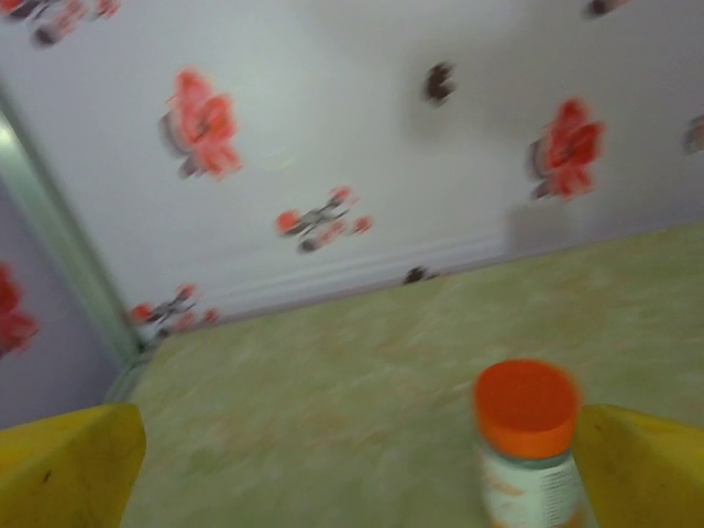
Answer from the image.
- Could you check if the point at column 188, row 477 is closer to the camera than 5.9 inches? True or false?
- False
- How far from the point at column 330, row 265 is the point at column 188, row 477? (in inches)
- Straight line: 11.6 inches.
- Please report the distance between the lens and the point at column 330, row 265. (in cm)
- The depth is 56.6 centimeters.
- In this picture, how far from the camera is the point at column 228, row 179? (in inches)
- It's 20.2 inches away.
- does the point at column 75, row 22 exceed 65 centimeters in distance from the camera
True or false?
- False
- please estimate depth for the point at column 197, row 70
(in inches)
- Estimated at 18.2 inches.
